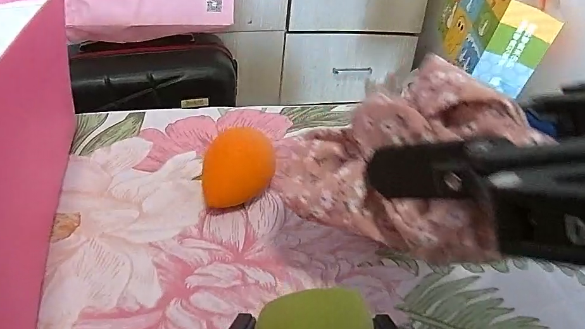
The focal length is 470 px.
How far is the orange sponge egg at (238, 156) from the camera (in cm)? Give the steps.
True span: about 4.4 cm
Edge pixels: (238, 127), (238, 205)
Apparent span = 205 - 127 = 78 px
Depth = focal length * true span / apparent span = 470 * 4.4 / 78 = 26.5 cm
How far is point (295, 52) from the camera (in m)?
1.018
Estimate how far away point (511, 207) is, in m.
0.099
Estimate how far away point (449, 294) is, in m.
0.236
